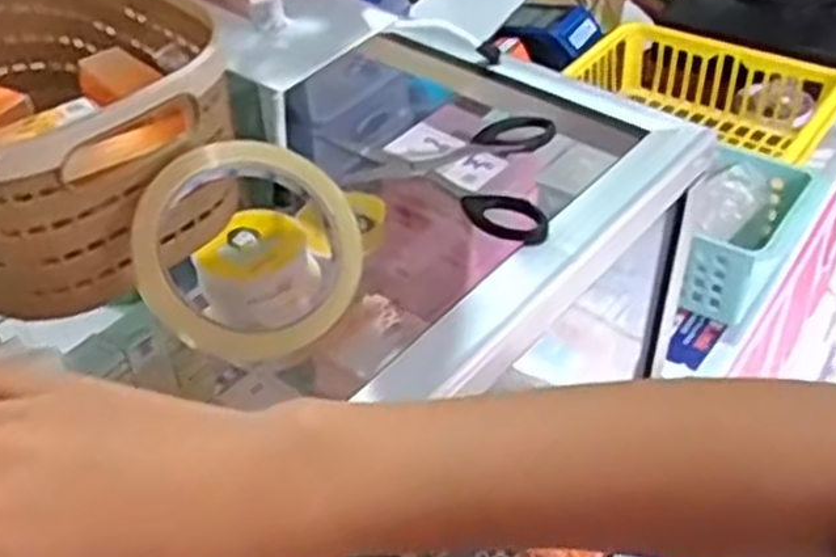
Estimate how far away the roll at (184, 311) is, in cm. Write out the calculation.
Edges: (131, 253), (364, 253)
Actual size ≈ 10.5 cm
Size in pixels = 364 − 131 = 233 px
Focal length ≈ 970 px
Depth = focal length × actual size ÷ size in pixels = 970 × 10.5 ÷ 233 = 43.7 cm
